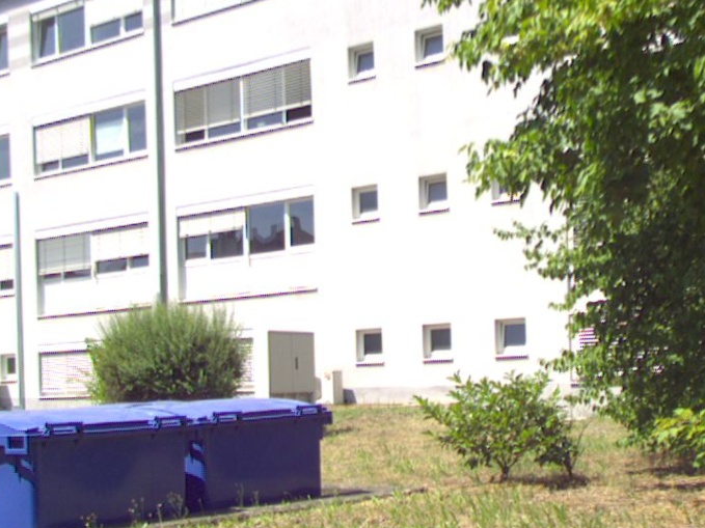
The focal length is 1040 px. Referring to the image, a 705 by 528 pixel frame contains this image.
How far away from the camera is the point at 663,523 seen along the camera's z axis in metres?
4.77

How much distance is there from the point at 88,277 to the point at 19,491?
23.0 meters

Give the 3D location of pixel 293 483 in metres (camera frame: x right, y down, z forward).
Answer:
(-0.39, 1.42, 6.77)

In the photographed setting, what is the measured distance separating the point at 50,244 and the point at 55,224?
1.93ft

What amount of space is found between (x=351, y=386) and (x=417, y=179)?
4553mm

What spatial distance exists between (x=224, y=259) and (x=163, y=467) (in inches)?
885

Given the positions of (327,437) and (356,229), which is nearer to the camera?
(327,437)

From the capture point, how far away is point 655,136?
5449 mm

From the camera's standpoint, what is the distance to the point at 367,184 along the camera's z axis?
75.3ft

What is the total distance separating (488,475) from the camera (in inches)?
307

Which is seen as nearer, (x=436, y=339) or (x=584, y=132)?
(x=584, y=132)

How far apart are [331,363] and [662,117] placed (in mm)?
18110

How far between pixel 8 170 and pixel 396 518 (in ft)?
86.2

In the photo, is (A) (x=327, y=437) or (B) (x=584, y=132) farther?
(A) (x=327, y=437)

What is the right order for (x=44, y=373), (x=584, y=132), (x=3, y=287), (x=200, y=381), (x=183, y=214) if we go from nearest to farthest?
(x=584, y=132)
(x=200, y=381)
(x=183, y=214)
(x=44, y=373)
(x=3, y=287)

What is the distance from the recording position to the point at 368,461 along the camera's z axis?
1048 centimetres

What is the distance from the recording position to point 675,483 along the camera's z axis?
254 inches

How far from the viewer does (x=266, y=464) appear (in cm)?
661

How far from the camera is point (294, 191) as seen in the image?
78.8ft

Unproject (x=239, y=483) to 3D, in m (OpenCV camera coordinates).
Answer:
(-0.71, 1.35, 6.41)

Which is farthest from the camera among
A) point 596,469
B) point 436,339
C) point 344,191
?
point 344,191

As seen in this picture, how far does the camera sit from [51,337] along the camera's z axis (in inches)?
1110

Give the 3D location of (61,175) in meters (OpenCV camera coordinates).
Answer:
(-7.85, -2.27, 28.41)
